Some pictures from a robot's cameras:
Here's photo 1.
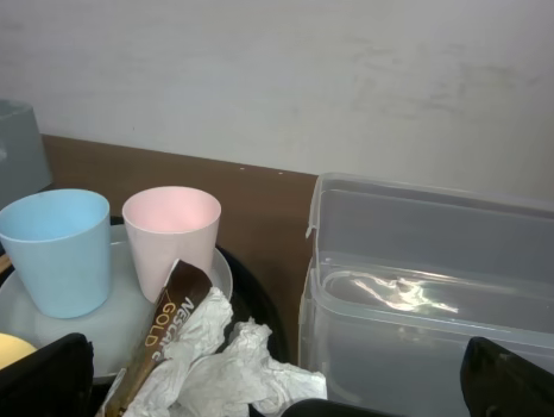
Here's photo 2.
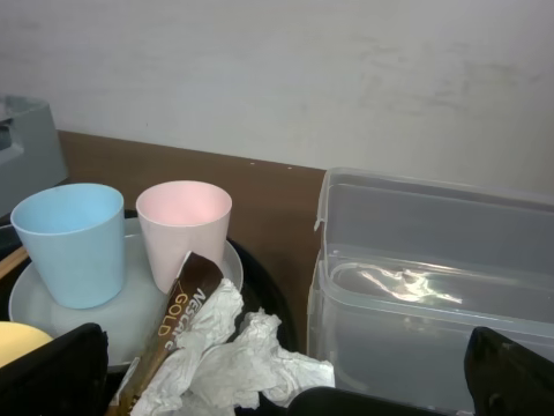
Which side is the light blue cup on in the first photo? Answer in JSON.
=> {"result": "left"}
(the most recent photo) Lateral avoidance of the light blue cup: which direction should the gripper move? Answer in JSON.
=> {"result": "right"}
